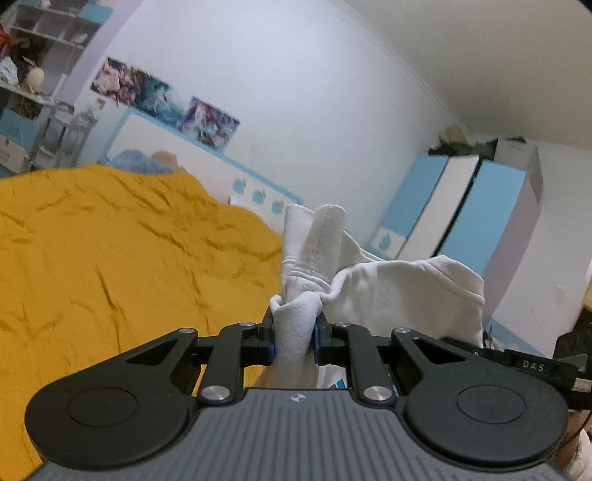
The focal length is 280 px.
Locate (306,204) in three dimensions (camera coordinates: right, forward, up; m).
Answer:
(0.081, 2.198, 0.345)

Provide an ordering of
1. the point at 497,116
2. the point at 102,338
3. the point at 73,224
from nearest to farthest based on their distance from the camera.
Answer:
the point at 102,338 → the point at 73,224 → the point at 497,116

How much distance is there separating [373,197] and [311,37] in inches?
58.90

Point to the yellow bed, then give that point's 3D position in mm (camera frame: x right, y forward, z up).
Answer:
(111, 252), at (-535, 673, -12)

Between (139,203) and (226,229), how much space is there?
1.659 feet

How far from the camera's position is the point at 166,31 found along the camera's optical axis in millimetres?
1432

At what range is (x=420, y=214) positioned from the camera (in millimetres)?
2080

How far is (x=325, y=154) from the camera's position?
83.40 inches

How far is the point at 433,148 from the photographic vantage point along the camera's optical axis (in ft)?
7.683

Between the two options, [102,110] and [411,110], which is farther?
[411,110]

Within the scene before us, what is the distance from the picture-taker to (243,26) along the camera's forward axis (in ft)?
5.244

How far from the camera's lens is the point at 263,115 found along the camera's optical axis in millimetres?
1890

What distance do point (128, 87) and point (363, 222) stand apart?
2.254 meters

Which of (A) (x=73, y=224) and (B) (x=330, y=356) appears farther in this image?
(A) (x=73, y=224)

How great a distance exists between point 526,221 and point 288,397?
7.036ft

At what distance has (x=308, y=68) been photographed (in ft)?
6.087

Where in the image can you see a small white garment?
(389, 292)

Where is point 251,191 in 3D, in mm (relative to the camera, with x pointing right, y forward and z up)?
(-330, 1986, 417)

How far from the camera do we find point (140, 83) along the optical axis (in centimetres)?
152.2
